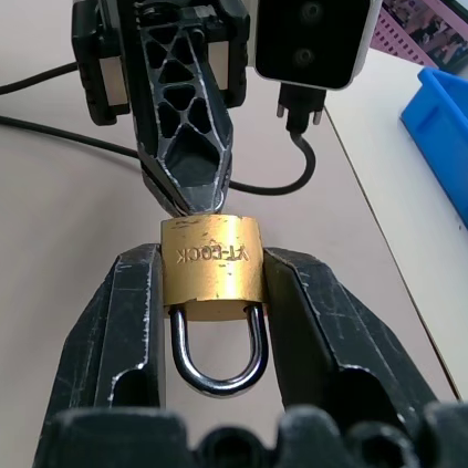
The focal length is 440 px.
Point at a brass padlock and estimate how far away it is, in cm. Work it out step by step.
Position in the image: (210, 251)
Opposite edges: (210, 215), (219, 395)
Apparent span = sqrt((219 - 210)^2 + (395 - 215)^2) = 180 px
Physical span ≈ 3.9 cm
Depth = focal length * physical span / apparent span = 440 * 3.9 / 180 = 9.5 cm
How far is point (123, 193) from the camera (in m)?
0.285
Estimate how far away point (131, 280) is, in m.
0.080
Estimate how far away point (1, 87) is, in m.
0.296
